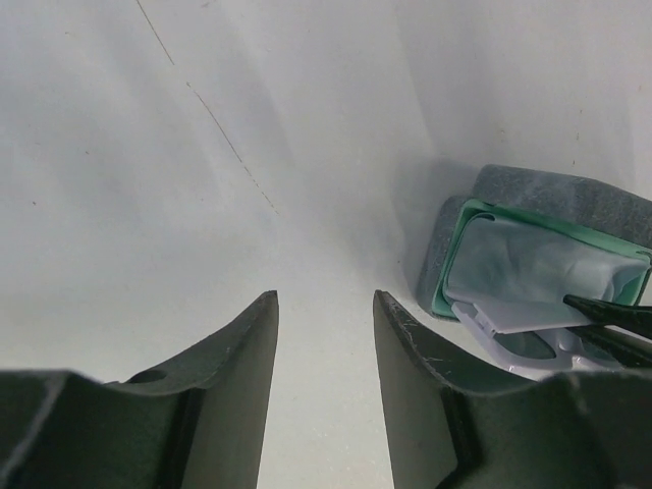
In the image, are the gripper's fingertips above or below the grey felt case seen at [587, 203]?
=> below
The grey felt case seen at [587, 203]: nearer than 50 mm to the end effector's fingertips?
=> no
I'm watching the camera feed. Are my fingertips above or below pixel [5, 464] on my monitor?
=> above
